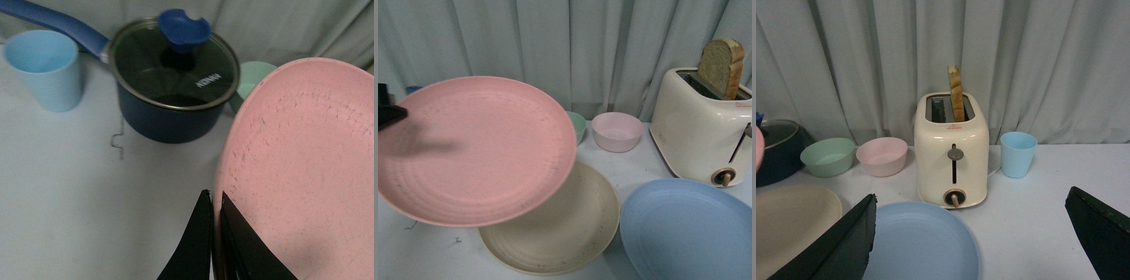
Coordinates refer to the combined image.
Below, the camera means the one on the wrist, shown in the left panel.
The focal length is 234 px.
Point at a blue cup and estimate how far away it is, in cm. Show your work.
Location: (43, 66)
Edge pixels: (26, 85), (77, 46)
Apparent span = sqrt((77 - 26)**2 + (85 - 46)**2) = 64 px
True span ~ 7.6 cm
Depth = focal length * true span / apparent span = 234 * 7.6 / 64 = 27.8 cm
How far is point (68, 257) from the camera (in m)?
0.240
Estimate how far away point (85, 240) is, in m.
0.251
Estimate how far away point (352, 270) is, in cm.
13.9
